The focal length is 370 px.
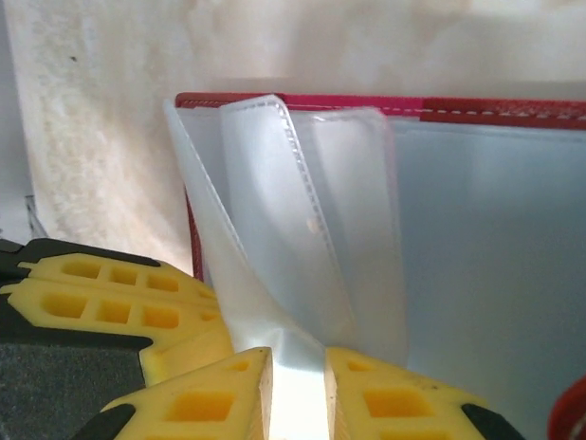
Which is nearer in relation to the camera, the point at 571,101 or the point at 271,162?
the point at 571,101

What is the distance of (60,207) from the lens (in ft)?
1.225

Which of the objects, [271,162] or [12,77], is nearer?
[271,162]

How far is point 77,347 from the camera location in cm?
8.1

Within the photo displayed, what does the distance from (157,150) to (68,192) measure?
203 millimetres

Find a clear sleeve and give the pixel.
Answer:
[306,229]

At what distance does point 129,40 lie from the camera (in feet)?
0.606

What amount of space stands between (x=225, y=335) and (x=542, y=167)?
0.290 feet

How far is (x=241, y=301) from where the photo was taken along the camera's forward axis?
105 millimetres

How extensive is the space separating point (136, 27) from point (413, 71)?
0.150 meters

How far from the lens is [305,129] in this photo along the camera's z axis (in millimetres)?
94

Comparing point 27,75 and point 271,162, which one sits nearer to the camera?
point 271,162

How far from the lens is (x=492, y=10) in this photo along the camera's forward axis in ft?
0.229

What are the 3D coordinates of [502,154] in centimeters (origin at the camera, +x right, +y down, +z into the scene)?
(4.2, -1.3, 7.3)

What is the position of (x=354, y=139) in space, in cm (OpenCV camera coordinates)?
(1.4, -1.9, 8.7)

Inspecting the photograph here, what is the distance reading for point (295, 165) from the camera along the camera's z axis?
95 millimetres

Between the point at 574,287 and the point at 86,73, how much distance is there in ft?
0.896

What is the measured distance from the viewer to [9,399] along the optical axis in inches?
3.13
